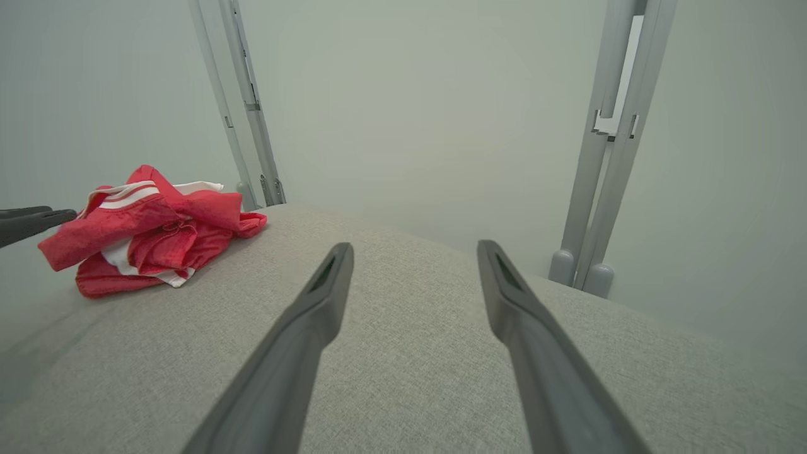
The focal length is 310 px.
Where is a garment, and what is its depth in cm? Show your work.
Position in the image: (152, 242)
Opposite edges: (120, 186), (186, 282)
Span in the image = √((186 − 120)² + (282 − 186)²) = 116 px
True span ≈ 12.3 cm
Depth = focal length × true span / span in the image = 310 × 12.3 / 116 = 32.9 cm
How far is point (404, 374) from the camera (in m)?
0.23
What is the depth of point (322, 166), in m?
0.98
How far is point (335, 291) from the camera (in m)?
0.09
